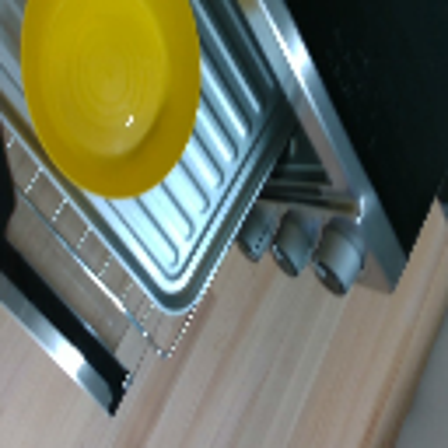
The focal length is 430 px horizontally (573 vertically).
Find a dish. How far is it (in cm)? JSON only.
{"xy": [110, 89], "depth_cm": 34.0}
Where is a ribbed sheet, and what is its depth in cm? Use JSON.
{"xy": [229, 166], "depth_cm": 38.3}
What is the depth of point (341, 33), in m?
0.290
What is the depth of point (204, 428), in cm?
47.2
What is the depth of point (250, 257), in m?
0.446
